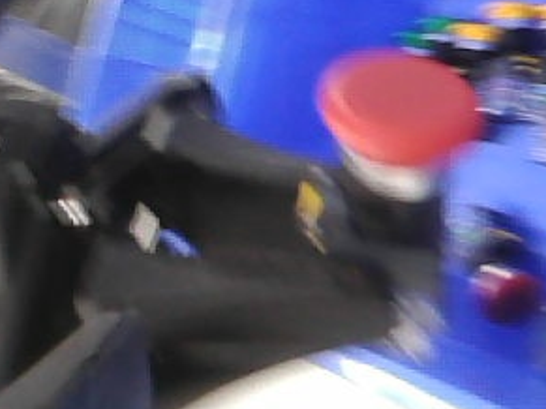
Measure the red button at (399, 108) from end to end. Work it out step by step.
True size ≈ 3.6 cm
Endpoints: (321, 108), (477, 108)
Apparent size = 477 - 321 = 156 px
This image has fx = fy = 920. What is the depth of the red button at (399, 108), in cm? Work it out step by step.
Depth = focal length × true size / apparent size = 920 × 3.6 / 156 = 21.2 cm
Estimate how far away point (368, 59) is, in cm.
21.9
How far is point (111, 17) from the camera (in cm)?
102.4
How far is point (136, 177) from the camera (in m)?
0.250
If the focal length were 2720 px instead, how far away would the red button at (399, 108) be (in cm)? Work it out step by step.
Depth = focal length × true size / apparent size = 2720 × 3.6 / 156 = 62.8 cm
